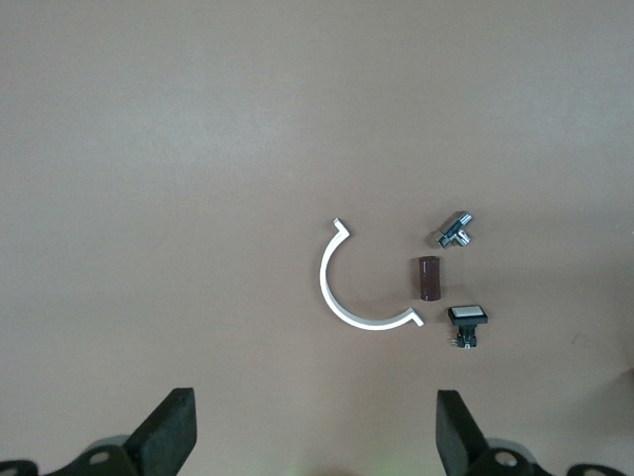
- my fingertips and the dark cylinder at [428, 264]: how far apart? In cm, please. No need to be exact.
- About 44 cm straight-line.
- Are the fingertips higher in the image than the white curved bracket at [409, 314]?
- No.
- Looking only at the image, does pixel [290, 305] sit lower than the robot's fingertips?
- No.
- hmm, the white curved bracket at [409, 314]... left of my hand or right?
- From what I can see, right.
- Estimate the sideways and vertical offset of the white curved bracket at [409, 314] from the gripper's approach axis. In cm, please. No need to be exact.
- Move the gripper 11 cm to the right and 6 cm down.
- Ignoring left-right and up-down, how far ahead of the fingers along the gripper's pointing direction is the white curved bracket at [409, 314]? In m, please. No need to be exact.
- About 0.43 m along the axis.
